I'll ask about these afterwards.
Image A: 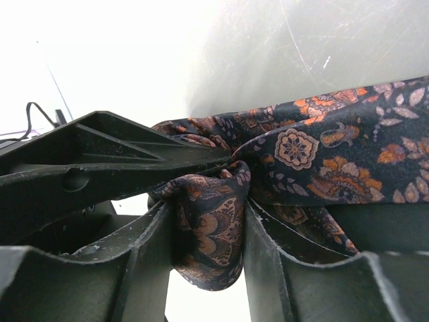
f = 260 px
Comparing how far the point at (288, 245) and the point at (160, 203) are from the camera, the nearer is the point at (288, 245).
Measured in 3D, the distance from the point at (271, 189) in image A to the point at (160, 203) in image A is 53 millimetres.
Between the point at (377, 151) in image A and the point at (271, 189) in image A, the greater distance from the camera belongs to the point at (271, 189) in image A.
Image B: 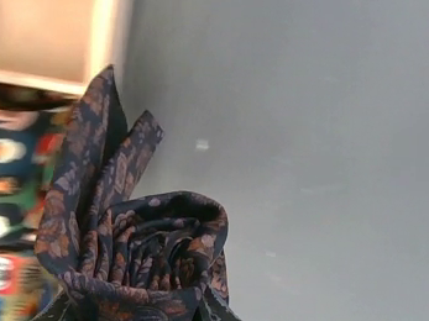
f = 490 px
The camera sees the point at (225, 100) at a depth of 276 millimetres.
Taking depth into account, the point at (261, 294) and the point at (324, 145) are 100 millimetres apart.
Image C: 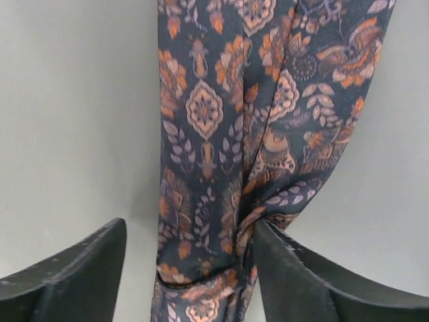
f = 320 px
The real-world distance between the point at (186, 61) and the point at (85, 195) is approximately 79 millimetres.
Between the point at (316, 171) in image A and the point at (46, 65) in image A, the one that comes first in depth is the point at (316, 171) in image A.
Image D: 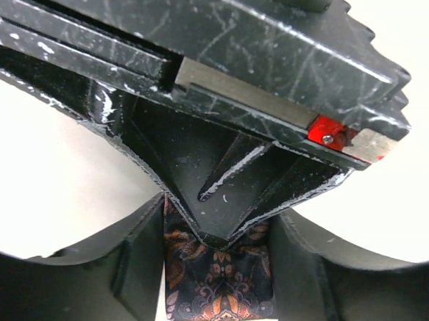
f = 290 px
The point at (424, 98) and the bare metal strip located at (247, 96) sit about 141 millimetres from each other.
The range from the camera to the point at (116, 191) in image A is 108 millimetres.
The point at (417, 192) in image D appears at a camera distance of 150 millimetres.
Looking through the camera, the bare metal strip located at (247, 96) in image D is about 54 millimetres away.
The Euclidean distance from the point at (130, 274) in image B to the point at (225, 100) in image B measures 159 millimetres.
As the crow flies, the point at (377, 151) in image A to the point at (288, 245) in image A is 41 millimetres.
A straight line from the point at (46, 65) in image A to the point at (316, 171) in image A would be 633 millimetres long.
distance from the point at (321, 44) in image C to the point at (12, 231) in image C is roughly 170 millimetres
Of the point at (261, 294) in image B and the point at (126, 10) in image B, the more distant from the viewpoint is the point at (261, 294) in image B.
